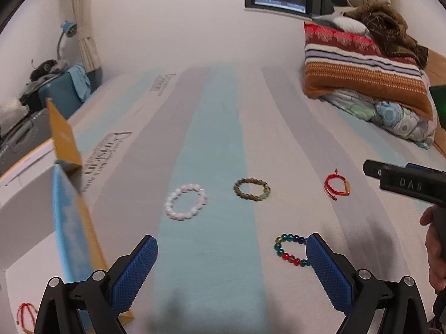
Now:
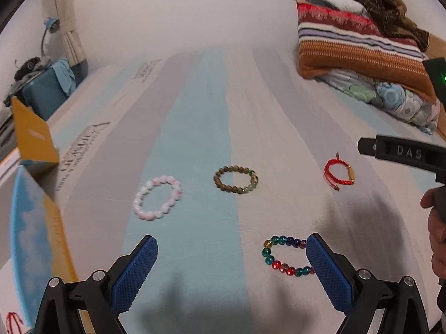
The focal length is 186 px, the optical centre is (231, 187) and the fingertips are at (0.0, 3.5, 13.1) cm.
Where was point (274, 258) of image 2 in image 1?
[284, 251]
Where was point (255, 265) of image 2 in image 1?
[268, 257]
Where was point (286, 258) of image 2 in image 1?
[293, 251]
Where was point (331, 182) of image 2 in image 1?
[330, 193]
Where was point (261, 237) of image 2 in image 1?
[274, 235]
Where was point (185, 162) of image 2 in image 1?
[208, 173]
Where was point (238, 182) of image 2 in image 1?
[254, 192]
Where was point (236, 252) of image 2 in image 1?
[254, 247]
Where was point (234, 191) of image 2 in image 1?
[251, 198]
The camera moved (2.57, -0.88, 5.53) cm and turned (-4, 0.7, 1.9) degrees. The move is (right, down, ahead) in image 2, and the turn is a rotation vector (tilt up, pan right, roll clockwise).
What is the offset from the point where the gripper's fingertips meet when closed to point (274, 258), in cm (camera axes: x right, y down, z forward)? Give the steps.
In image 1: (284, 251)
Lens distortion: small
With the camera's turn undone = (284, 251) rotated by (4, -0.7, -1.9) degrees = (282, 235)
Parallax in y = 235 - 258 = -23 px
Pixels from centre = 235 - 187 = 48 px
Depth = (focal length * move down - pixels from centre * move ahead) / parallax = (186 * (-0.88) - 48 * 5.53) / (-23) = (-163.68 - 265.44) / (-23) = -429.12 / (-23) = 18.7 cm
Right of the camera ≈ 4.7 cm
Down from the camera ≈ 7.8 cm
Offset = (right, down, depth) - fingertips = (4.7, 7.8, 18.7) - (0.0, 3.5, 13.1) = (4.7, 4.3, 5.6) cm
Would the fingertips close on that exact spot? no
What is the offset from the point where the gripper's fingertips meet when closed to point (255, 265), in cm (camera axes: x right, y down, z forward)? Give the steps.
In image 1: (268, 257)
Lens distortion: small
With the camera's turn undone = (268, 257) rotated by (4, -0.7, -1.9) degrees = (267, 241)
Parallax in y = 241 - 265 = -24 px
Pixels from centre = 241 - 187 = 54 px
Depth = (focal length * move down - pixels from centre * move ahead) / parallax = (186 * (-0.88) - 54 * 5.53) / (-24) = (-163.68 - 298.62) / (-24) = -462.3 / (-24) = 19.3 cm
Right of the camera ≈ 2.7 cm
Down from the camera ≈ 8.7 cm
Offset = (right, down, depth) - fingertips = (2.7, 8.7, 19.3) - (0.0, 3.5, 13.1) = (2.7, 5.2, 6.2) cm
Would the fingertips close on that exact spot? no
